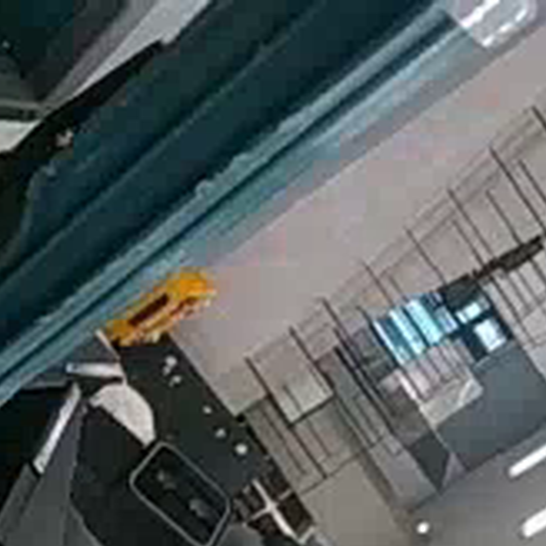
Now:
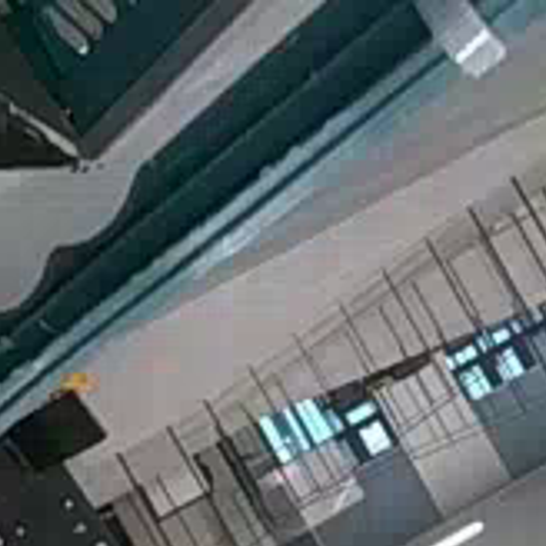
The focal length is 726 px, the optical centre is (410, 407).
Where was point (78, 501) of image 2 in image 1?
[216, 407]
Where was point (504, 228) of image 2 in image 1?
out of view
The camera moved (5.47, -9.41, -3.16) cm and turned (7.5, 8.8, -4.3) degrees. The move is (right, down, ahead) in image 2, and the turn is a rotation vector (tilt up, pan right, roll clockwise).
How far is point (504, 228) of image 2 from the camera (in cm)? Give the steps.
Same point in image 1: out of view, so can't triangulate
Depth ≈ 504.1 cm
